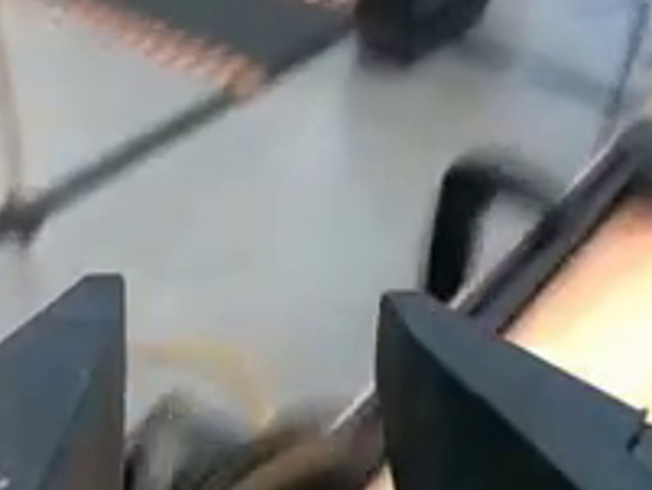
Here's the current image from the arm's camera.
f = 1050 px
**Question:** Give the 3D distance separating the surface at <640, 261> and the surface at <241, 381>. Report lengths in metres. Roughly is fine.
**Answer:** 1.12

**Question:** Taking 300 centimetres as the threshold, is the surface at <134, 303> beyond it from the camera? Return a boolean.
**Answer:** false

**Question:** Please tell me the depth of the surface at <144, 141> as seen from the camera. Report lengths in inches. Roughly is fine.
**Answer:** 85

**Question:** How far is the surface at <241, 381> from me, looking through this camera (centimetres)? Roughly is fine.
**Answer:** 164

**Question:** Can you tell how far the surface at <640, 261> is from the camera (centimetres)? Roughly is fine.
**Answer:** 58

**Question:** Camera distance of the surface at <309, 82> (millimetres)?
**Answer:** 2419

